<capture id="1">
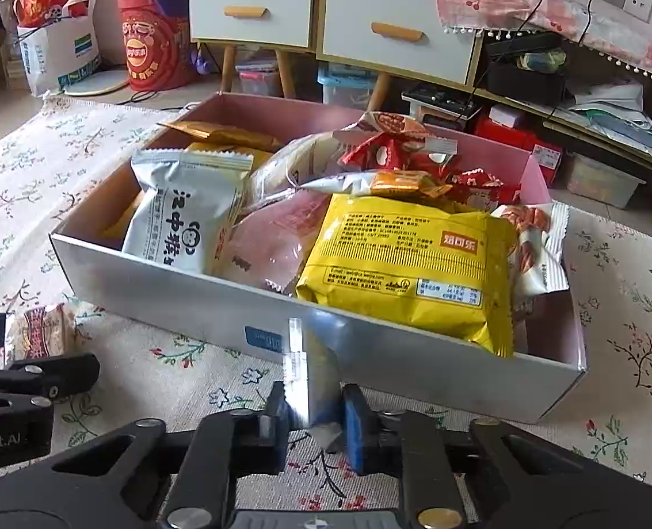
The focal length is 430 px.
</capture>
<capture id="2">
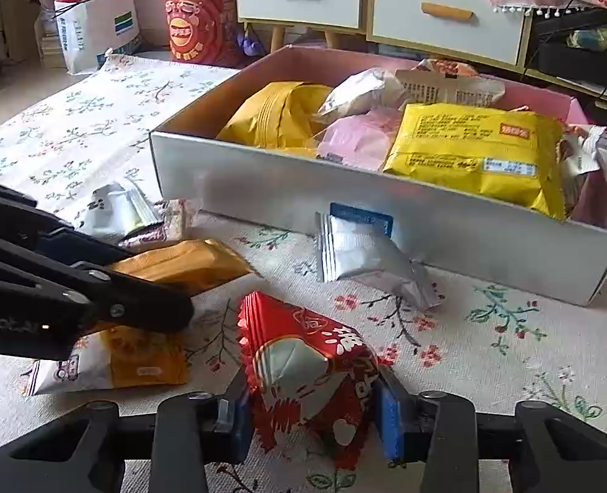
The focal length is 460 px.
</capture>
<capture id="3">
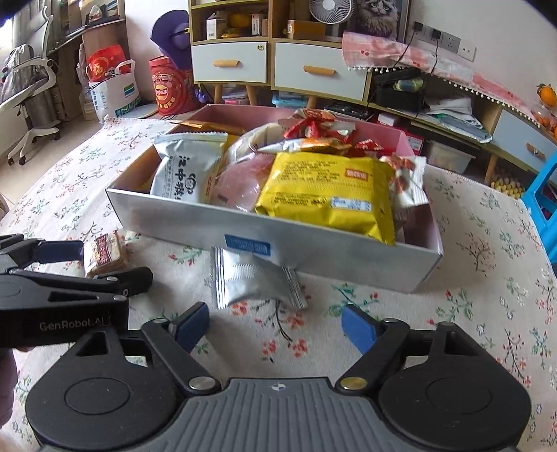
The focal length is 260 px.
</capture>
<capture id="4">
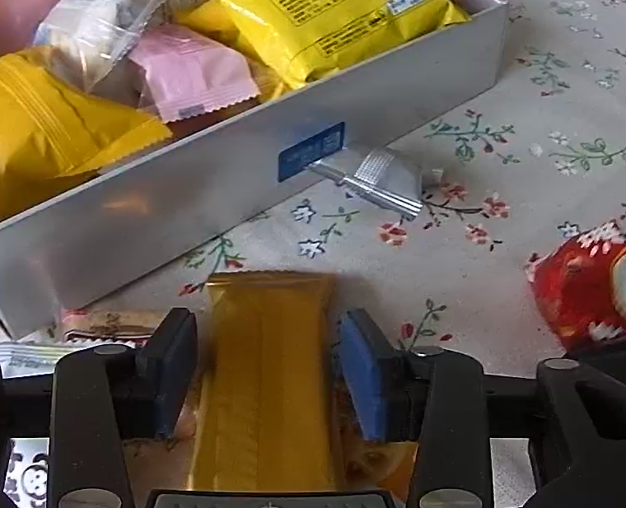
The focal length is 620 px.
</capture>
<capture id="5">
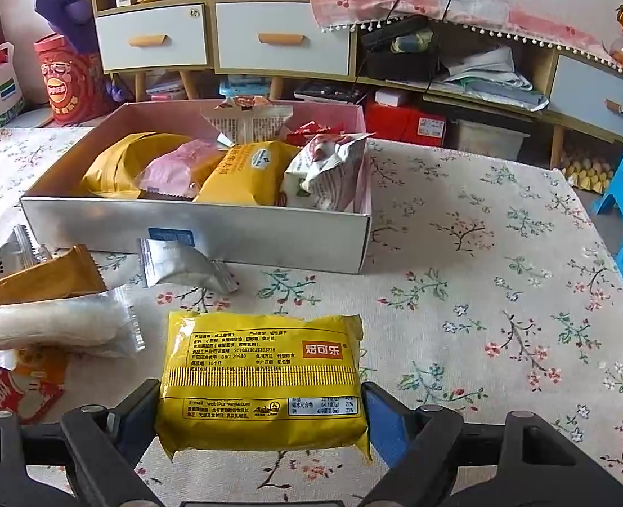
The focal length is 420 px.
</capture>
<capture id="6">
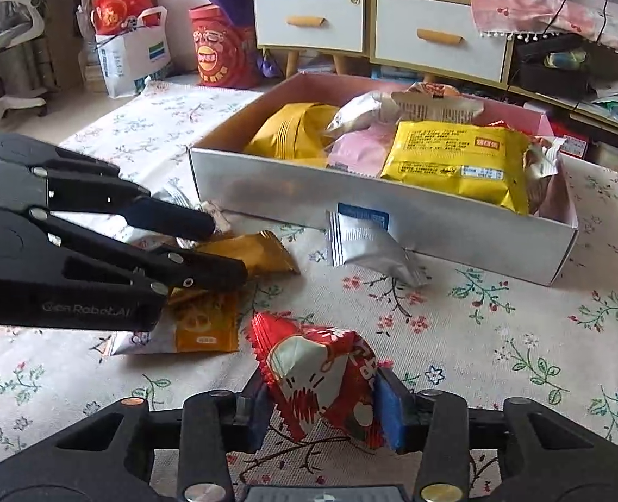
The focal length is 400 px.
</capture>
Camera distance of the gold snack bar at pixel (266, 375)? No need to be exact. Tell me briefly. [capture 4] I'd say 0.15 m.
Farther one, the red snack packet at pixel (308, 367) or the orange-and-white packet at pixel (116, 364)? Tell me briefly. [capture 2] I'd go with the orange-and-white packet.
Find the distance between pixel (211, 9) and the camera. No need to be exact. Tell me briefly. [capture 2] Maybe 1.30 m.
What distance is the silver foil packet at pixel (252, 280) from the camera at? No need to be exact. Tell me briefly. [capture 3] It's roughly 0.15 m from the lens.
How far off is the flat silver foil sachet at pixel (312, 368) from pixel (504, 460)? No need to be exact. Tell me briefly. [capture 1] Best guess: 0.07 m.
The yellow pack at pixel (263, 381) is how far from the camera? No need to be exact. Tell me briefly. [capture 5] About 0.13 m.
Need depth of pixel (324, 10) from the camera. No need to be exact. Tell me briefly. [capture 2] Around 1.07 m.
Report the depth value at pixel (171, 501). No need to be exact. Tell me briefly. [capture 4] That's 0.06 m.
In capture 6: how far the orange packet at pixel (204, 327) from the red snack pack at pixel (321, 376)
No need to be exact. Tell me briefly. Approximately 0.09 m.
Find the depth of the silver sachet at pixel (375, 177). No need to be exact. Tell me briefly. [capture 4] It's 0.20 m away.
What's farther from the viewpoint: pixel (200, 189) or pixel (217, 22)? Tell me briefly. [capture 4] Pixel (217, 22) lies farther out.
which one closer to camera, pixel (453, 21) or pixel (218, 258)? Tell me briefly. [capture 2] Looks like pixel (218, 258).
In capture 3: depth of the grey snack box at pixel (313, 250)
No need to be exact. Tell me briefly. Depth: 0.16 m.
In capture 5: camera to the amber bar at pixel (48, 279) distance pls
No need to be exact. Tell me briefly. About 0.23 m from the camera.
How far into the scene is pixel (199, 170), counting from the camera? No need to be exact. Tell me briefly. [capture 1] Somewhere near 0.19 m.
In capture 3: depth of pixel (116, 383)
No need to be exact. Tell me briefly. Looks like 0.05 m.
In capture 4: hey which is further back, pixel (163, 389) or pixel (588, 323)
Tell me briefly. The more distant is pixel (588, 323).
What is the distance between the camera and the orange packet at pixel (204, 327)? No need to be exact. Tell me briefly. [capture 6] Roughly 0.20 m from the viewpoint.
